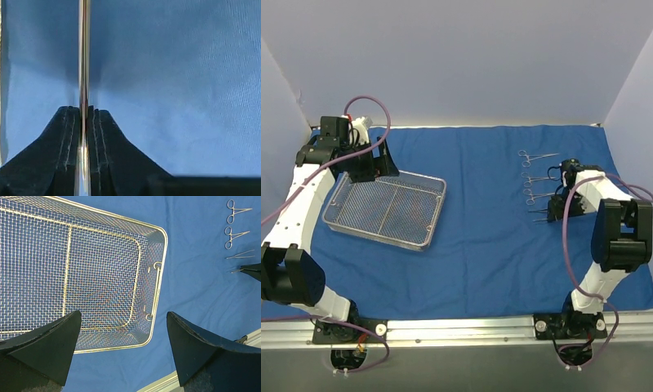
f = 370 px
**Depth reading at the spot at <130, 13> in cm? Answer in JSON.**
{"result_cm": 13.3}

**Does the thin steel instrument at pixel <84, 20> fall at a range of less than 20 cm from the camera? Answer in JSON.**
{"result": true}

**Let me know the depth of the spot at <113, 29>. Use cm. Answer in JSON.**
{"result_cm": 13.8}

